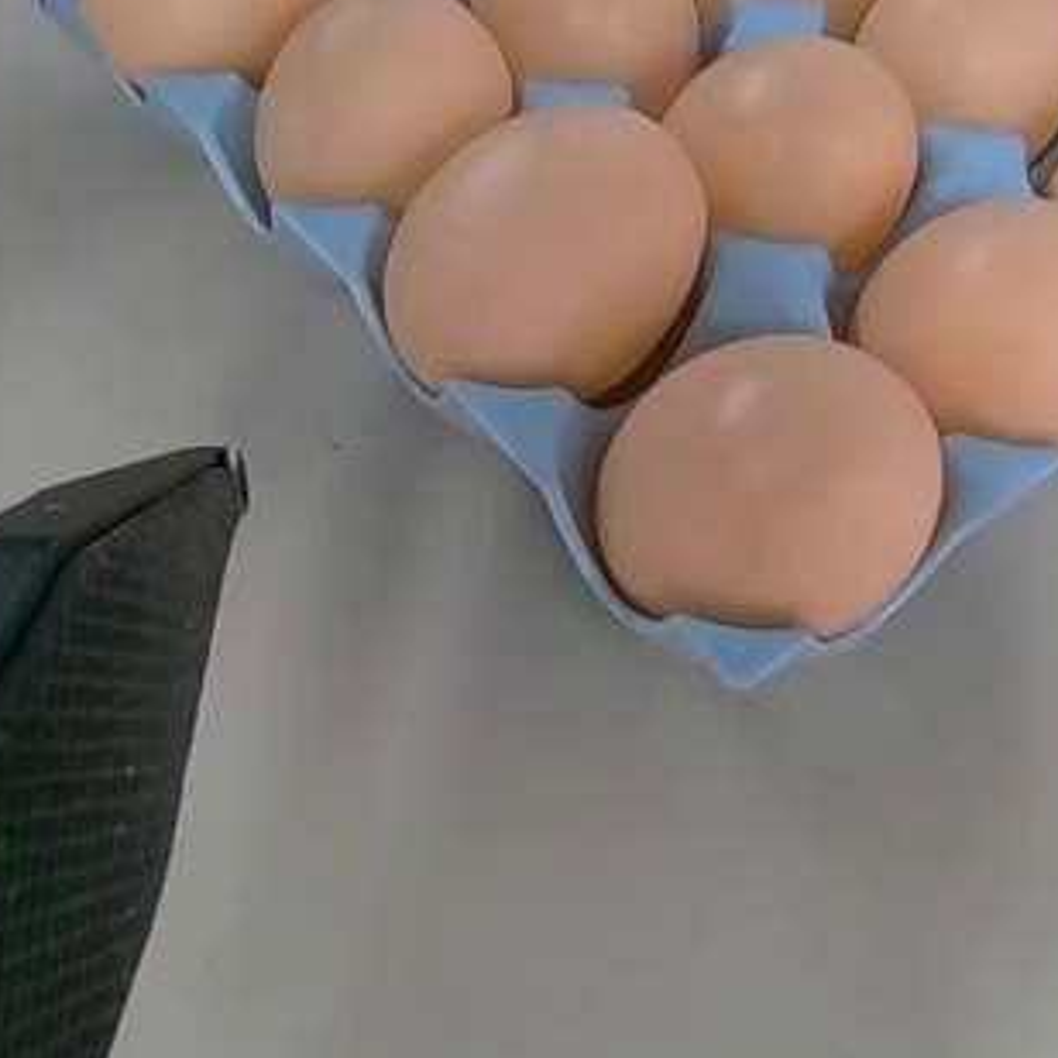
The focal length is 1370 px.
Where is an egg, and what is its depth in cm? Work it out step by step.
Pixel: (774, 486)
Opposite edges: (607, 461), (937, 501)
Size in pixels = sqrt((937 - 607)**2 + (501 - 461)**2) = 332 px
Actual size ~ 4.1 cm
Distance from the camera = focal length * actual size / size in pixels = 1370 * 4.1 / 332 = 16.9 cm
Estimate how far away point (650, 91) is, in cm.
24.2
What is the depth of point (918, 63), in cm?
23.9
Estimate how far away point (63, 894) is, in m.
0.070
